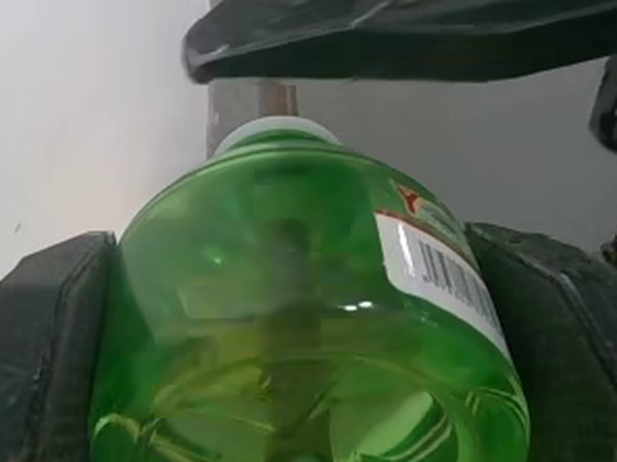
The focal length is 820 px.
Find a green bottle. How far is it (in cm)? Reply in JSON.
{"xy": [309, 373], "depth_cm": 7.4}
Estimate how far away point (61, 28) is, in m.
0.401
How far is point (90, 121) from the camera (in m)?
0.445
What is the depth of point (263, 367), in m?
0.074
